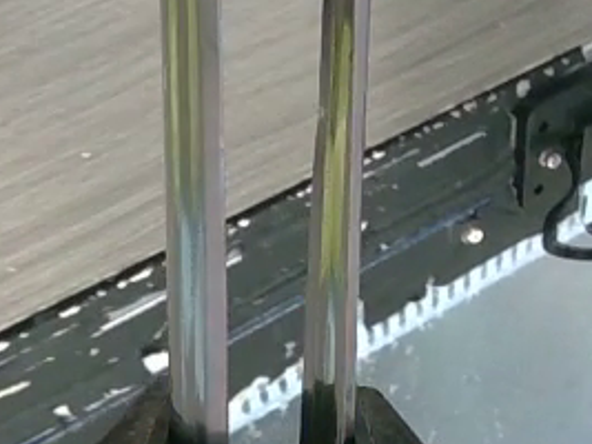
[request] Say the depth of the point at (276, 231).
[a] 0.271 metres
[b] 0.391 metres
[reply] [b] 0.391 metres
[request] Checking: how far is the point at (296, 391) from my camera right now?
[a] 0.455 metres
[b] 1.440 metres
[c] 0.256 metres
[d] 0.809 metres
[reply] [a] 0.455 metres
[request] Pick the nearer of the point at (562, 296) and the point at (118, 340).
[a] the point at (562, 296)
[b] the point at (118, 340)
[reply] [b] the point at (118, 340)
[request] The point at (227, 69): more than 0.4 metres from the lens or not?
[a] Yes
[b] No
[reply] [b] No
